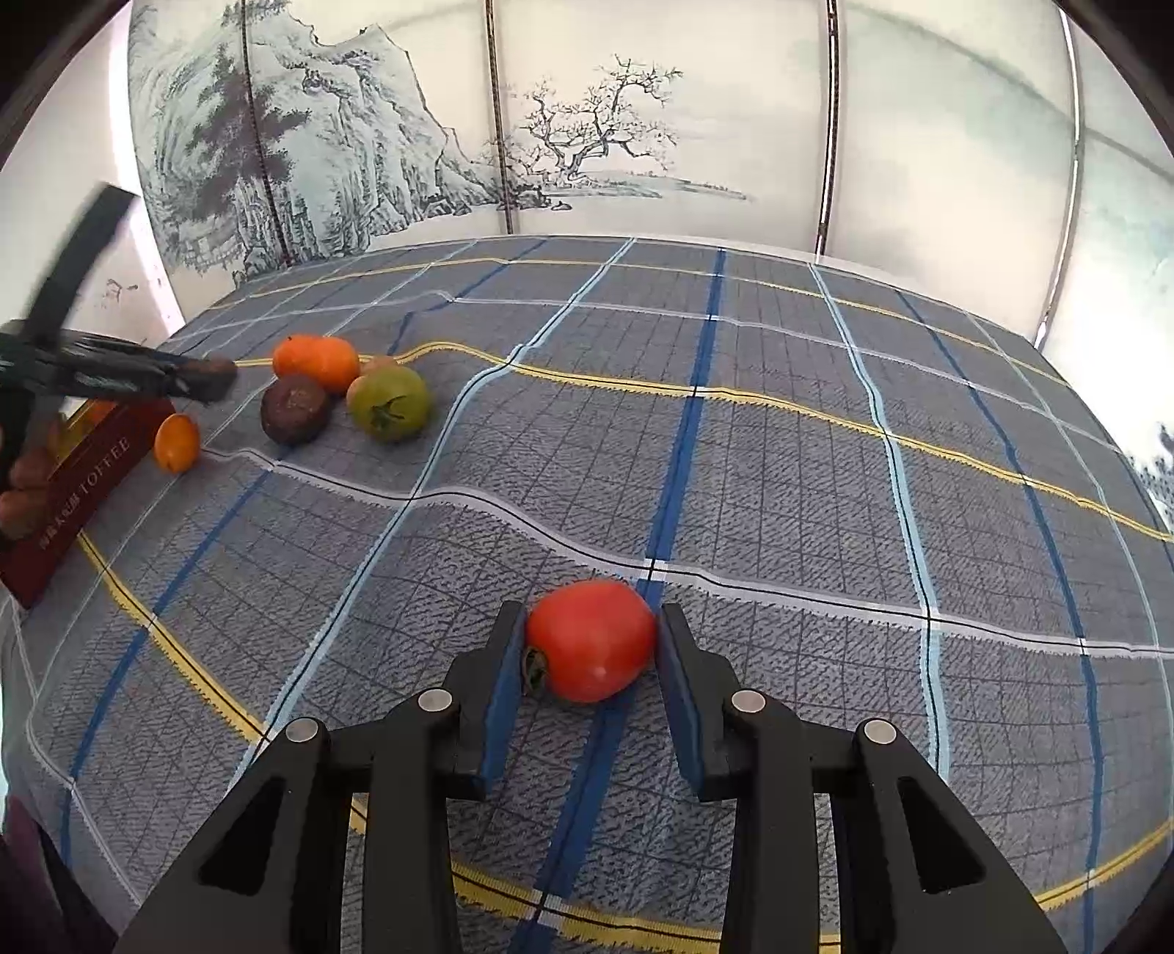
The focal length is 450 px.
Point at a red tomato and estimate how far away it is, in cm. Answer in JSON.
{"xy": [593, 630], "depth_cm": 10.4}
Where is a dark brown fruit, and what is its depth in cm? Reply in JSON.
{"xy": [295, 405], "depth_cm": 20.4}
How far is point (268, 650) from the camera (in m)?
0.129
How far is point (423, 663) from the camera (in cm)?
12.9
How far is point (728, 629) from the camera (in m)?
0.133
